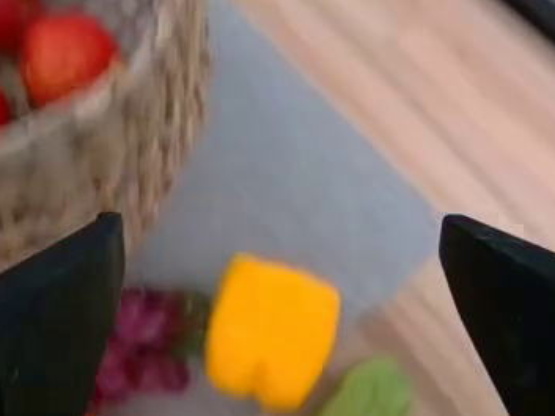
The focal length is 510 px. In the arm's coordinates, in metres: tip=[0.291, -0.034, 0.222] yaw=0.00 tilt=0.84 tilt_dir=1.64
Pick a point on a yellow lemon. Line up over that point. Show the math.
Yellow lemon: pixel (271, 328)
Where the gripper would land: (290, 335)
Error right in the image ≈ -0.010 m
Error up in the image ≈ 0.003 m
Image right, in the arm's axes = (cos(yaw), sin(yaw)) = (cos(0.00), sin(0.00)) = (1.000, 0.000)
Image up, in the arm's axes = (-sin(yaw), cos(yaw)) = (0.000, 1.000)
Move = error right × image right + error up × image up = -0.010 × (1.000, 0.000) + 0.003 × (0.000, 1.000) = (-0.010, 0.003) m
Goal = tip + move = (0.291, -0.034) + (-0.010, 0.003) = (0.281, -0.031) m
Distance to move = √((-0.010)² + 0.003²) = 0.010 m
Lined up to begin with (within 0.02 m)? 0.010 < 0.02, so yes
